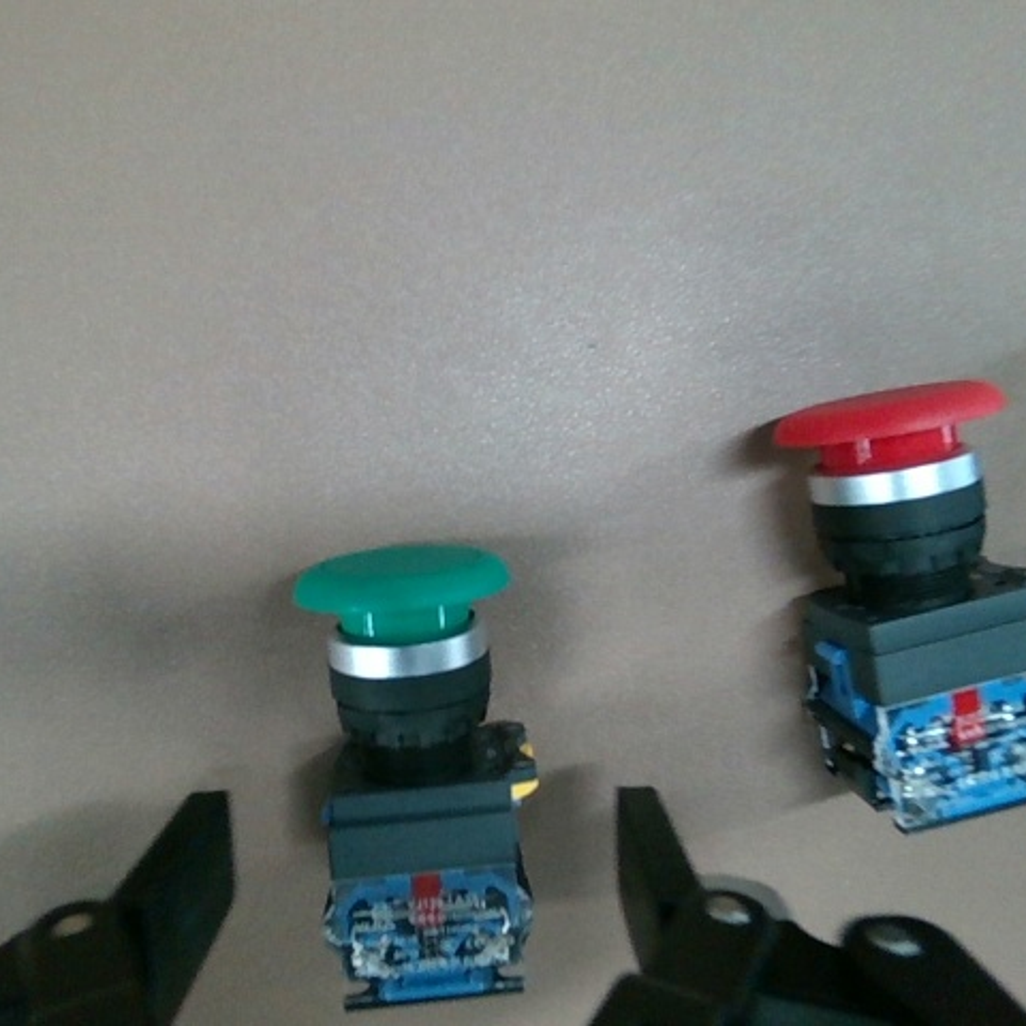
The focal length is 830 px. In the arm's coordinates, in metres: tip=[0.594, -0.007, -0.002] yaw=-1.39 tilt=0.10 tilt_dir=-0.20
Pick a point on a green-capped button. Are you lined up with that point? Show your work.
Green-capped button: pixel (411, 708)
Where the gripper would land: (422, 817)
Error right in the picture ≈ -0.001 m
Error up in the picture ≈ 0.027 m
Picture right, in the arm's axes = (cos(yaw), sin(yaw)) = (cos(-1.39), sin(-1.39)) = (0.180, -0.984)
Picture up, in the arm's axes = (-sin(yaw), cos(yaw)) = (0.984, 0.180)
Move = error right × picture right + error up × picture up = -0.001 × (0.180, -0.984) + 0.027 × (0.984, 0.180) = (0.026, 0.006) m
Goal = tip + move = (0.594, -0.007) + (0.026, 0.006) = (0.620, -0.001) m
Length of the move = √(0.026² + 0.006²) = 0.027 m
Lined up (within 0.02 m)? 0.027 ≥ 0.02, so no
